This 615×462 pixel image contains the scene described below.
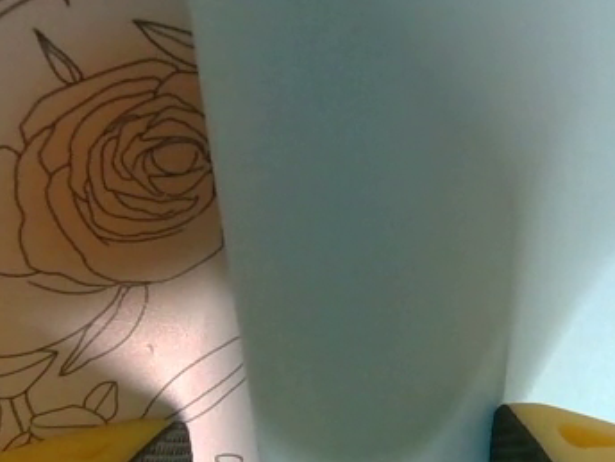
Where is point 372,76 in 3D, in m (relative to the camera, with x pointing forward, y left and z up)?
(0.074, -0.007, 0.017)

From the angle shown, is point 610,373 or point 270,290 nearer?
point 270,290

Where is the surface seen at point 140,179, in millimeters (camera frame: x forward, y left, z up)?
(73, 18, 5)

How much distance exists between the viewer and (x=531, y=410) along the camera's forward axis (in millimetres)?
86

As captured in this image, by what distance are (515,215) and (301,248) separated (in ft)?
0.101

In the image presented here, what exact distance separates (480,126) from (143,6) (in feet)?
0.137

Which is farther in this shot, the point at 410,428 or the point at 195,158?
the point at 410,428

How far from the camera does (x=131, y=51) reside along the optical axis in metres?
0.066

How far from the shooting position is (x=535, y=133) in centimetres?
8.8

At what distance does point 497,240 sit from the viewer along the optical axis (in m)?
0.093

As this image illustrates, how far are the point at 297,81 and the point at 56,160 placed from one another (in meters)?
0.025

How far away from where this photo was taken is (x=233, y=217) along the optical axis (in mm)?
80

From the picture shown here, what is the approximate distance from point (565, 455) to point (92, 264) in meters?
0.054

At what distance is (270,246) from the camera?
0.082 meters

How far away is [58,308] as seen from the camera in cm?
7.7

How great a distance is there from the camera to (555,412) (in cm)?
8.5

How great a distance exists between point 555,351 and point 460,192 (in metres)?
0.043

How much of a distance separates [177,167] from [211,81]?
0.40 inches

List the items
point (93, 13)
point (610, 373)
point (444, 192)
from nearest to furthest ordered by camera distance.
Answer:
1. point (93, 13)
2. point (444, 192)
3. point (610, 373)

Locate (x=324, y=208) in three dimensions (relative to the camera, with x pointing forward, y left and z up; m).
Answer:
(0.081, -0.002, 0.003)

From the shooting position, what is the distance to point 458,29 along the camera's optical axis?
7.6cm

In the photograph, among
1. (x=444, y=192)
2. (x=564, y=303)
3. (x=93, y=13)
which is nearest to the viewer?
(x=93, y=13)

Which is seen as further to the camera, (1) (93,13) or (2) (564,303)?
(2) (564,303)
